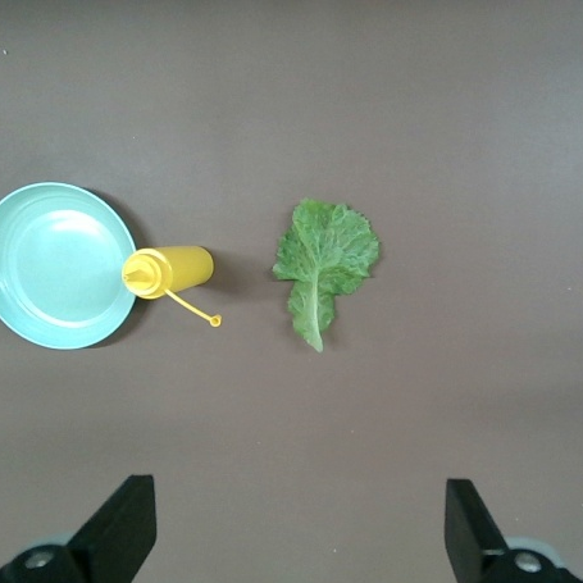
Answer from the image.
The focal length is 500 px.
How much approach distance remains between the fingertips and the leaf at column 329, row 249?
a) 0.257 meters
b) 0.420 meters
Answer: b) 0.420 meters
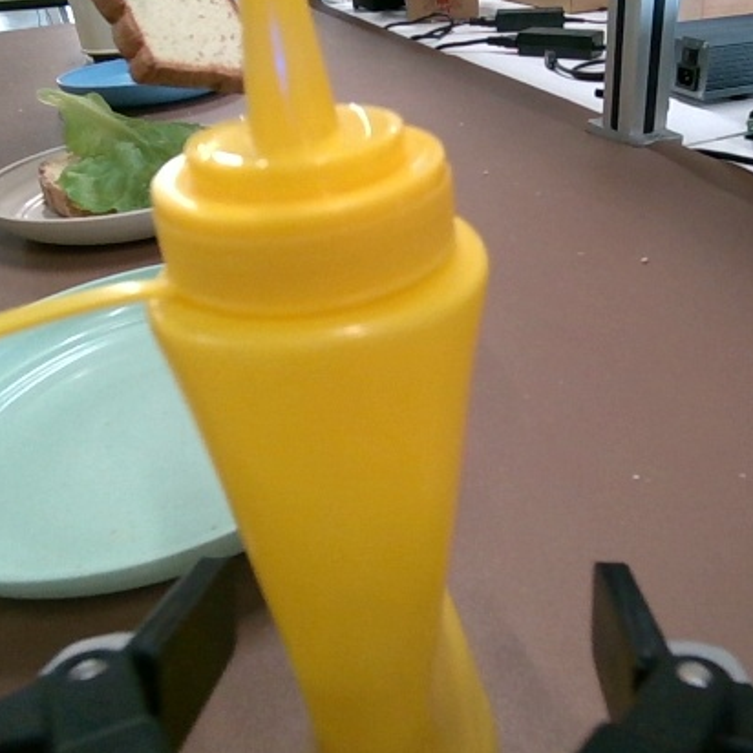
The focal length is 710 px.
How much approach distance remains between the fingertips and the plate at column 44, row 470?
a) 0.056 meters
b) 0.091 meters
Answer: b) 0.091 meters
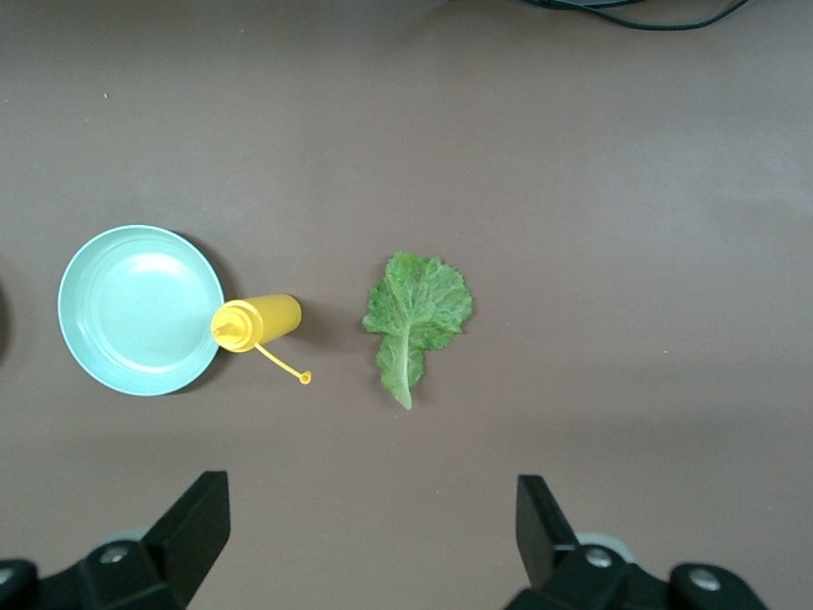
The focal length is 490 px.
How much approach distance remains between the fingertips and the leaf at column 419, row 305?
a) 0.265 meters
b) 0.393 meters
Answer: b) 0.393 meters
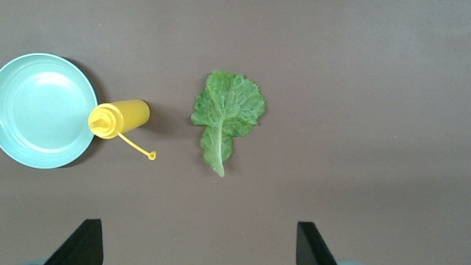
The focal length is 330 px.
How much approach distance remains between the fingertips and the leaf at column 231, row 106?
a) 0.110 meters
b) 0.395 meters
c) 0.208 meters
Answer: b) 0.395 meters
